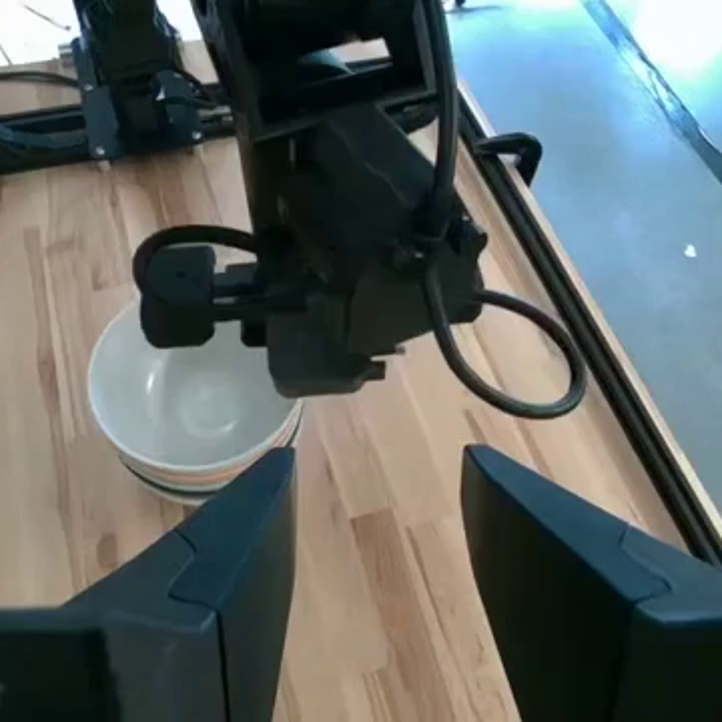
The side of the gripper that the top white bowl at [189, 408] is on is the left.
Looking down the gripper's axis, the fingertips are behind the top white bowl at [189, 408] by 0.385m.
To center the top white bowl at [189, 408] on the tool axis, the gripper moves 0.121m left and 0.165m down.
